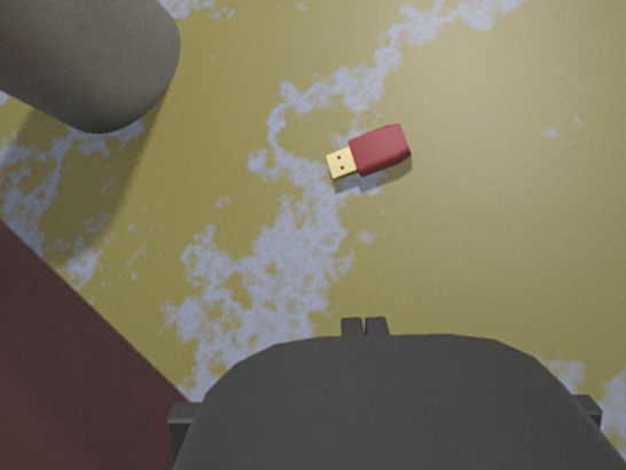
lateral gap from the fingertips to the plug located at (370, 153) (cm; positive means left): -0.8
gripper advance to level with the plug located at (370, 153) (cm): 7.2
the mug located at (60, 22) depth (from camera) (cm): 19.4
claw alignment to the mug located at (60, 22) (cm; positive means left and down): +12.6, -10.1
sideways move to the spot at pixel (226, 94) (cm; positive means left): +6.5
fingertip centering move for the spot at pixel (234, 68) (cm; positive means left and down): +6.2, -8.4
